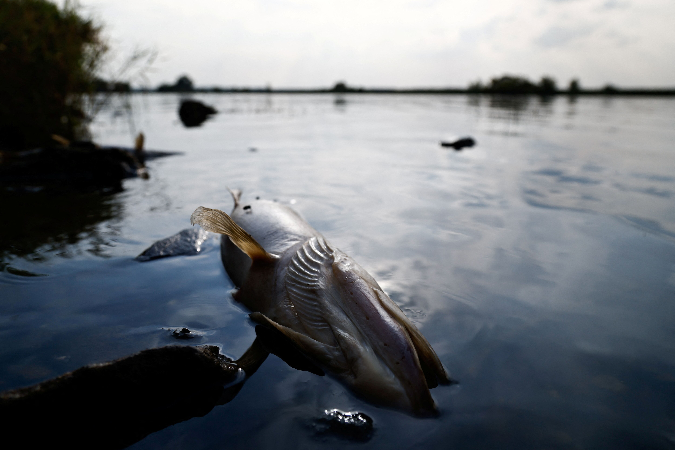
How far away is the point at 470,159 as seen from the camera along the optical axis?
34.6 feet

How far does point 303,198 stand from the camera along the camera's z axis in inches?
273

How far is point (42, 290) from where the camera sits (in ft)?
11.8

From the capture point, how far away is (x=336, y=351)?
8.01 feet

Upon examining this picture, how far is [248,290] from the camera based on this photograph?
3.33m

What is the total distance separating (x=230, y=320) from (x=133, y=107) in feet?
108

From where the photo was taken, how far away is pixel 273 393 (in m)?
2.46

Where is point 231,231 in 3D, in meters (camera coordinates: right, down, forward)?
(-0.83, 0.05, 3.11)

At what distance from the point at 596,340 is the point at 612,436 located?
947 mm

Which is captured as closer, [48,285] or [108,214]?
[48,285]

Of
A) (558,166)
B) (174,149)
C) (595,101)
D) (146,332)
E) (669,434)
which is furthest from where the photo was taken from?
(595,101)

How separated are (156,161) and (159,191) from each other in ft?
11.6

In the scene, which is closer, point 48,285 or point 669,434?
point 669,434

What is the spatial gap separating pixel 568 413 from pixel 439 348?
858mm

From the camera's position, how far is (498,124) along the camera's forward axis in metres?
19.8

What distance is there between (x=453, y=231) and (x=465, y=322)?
219 centimetres

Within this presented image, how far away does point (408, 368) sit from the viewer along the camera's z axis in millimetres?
2178

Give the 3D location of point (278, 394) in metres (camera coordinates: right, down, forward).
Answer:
(-0.37, 1.05, 2.45)

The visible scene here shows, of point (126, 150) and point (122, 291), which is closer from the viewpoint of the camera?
point (122, 291)

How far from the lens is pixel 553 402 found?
2385 millimetres

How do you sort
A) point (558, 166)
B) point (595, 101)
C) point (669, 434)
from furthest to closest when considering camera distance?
point (595, 101), point (558, 166), point (669, 434)

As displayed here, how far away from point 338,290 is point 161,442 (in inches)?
51.0

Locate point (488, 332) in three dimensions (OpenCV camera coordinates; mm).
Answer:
(1165, 828, 3049)
